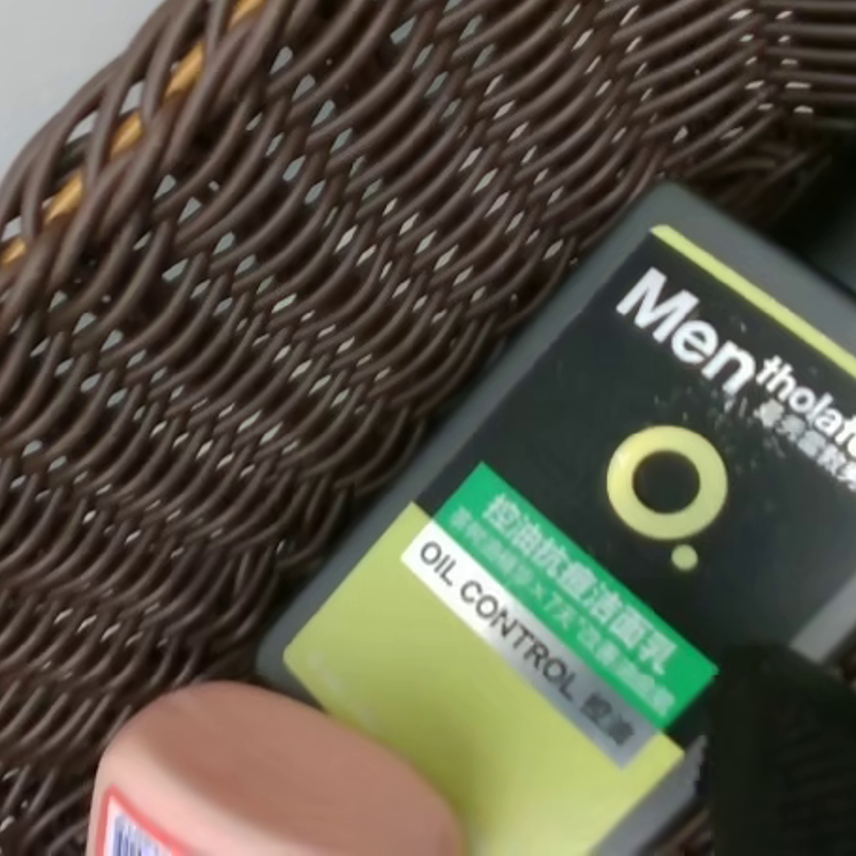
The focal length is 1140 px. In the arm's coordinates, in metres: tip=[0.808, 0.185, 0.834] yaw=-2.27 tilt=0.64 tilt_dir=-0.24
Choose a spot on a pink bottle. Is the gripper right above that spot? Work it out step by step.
Pink bottle: at (276, 781)
Going straight down, the gripper lands at: (429, 663)
Offset right in the image ≈ -0.015 m
Offset up in the image ≈ -0.014 m
Image right, in the arm's axes = (cos(yaw), sin(yaw)) = (cos(-2.27), sin(-2.27)) = (-0.644, -0.765)
Image up, in the arm's axes = (-sin(yaw), cos(yaw)) = (0.765, -0.644)
Move = offset right * image right + offset up * image up = -0.015 * (-0.644, -0.765) + (-0.014) * (0.765, -0.644) = (-0.001, 0.020) m
Goal = tip + move = (0.808, 0.185) + (-0.001, 0.020) = (0.807, 0.205) m
Length of the move = sqrt((-0.001)^2 + 0.020^2) = 0.02002 m
Lined up (within 0.02 m)? 0.02002 >= 0.02, so no
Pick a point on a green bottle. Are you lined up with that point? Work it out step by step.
Green bottle: at (576, 576)
Going straight down, the gripper lands at: (429, 663)
Offset right in the image ≈ 0.022 m
Offset up in the image ≈ 0.012 m
Image right, in the arm's axes = (cos(yaw), sin(yaw)) = (cos(-2.27), sin(-2.27)) = (-0.644, -0.765)
Image up, in the arm's axes = (-sin(yaw), cos(yaw)) = (0.765, -0.644)
Move = offset right * image right + offset up * image up = 0.022 * (-0.644, -0.765) + 0.012 * (0.765, -0.644) = (-0.005, -0.025) m
Goal = tip + move = (0.808, 0.185) + (-0.005, -0.025) = (0.803, 0.160) m
Length of the move = sqrt((-0.005)^2 + (-0.025)^2) = 0.025 m
Lined up (within 0.02 m)? 0.025 >= 0.02, so no
